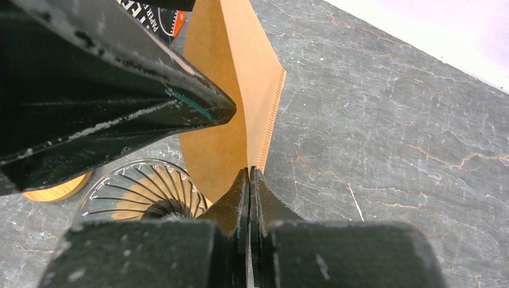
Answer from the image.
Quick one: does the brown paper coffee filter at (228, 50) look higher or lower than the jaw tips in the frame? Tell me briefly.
In the frame, the brown paper coffee filter at (228, 50) appears higher than the jaw tips.

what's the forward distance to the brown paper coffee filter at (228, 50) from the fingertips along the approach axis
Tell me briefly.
Around 2.3 centimeters to go.

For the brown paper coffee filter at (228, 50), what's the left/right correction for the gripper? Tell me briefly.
Just about 0.9 centimeters to the left.

